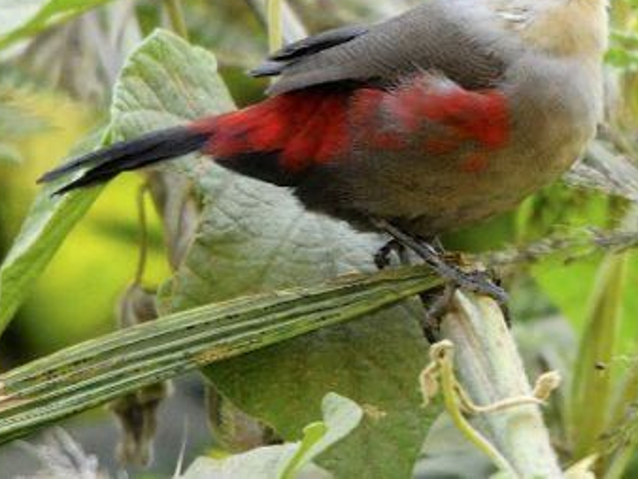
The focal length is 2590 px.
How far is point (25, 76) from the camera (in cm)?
55.2
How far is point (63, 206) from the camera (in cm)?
43.1
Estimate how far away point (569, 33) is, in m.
0.473
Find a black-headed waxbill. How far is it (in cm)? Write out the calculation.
Pixel: (421, 102)
Opposite edges: (65, 187), (603, 40)
Span in the image = sqrt((603 - 65)**2 + (187 - 40)**2) = 558 px
Real span ~ 9.8 cm
Depth = focal length * real span / span in the image = 2590 * 9.8 / 558 = 45.5 cm
